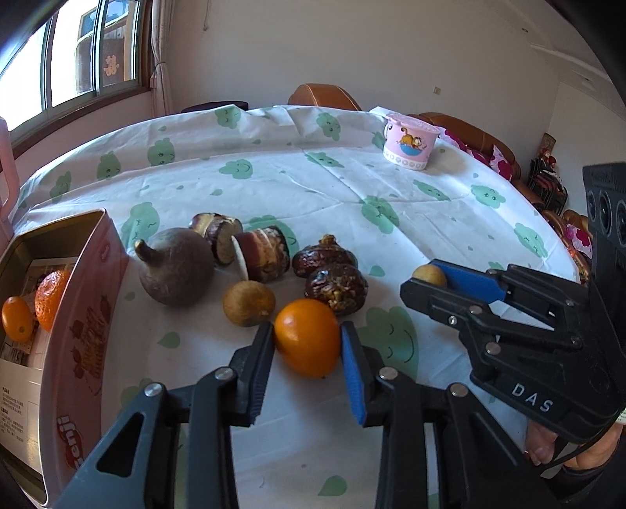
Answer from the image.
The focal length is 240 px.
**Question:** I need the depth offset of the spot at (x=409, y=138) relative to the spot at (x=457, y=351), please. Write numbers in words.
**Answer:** Twenty centimetres

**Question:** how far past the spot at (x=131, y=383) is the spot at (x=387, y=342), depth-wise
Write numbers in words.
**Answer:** Four centimetres

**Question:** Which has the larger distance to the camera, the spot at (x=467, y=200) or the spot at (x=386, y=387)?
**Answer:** The spot at (x=467, y=200)

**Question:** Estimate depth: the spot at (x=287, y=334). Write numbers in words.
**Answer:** Eleven centimetres

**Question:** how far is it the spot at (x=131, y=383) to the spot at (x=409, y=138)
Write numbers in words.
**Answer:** Forty-five centimetres

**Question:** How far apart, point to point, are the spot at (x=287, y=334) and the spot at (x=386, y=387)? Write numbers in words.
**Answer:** Five centimetres

